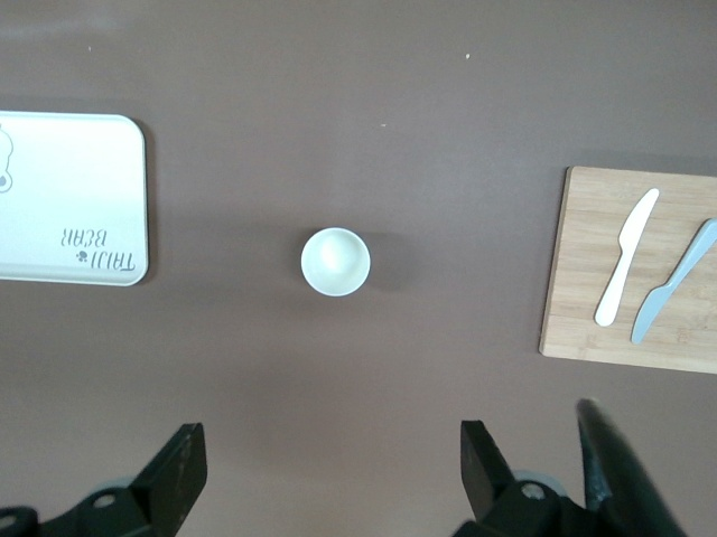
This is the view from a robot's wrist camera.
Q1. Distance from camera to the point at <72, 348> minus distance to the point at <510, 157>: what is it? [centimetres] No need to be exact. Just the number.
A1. 8

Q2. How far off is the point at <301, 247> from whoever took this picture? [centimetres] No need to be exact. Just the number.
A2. 56

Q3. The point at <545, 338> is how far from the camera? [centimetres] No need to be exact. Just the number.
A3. 55

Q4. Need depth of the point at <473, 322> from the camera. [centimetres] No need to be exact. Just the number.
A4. 56

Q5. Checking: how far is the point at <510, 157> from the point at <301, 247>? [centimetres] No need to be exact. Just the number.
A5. 28

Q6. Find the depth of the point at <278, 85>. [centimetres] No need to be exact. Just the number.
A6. 53

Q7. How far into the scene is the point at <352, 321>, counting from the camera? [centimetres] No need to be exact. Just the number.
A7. 57

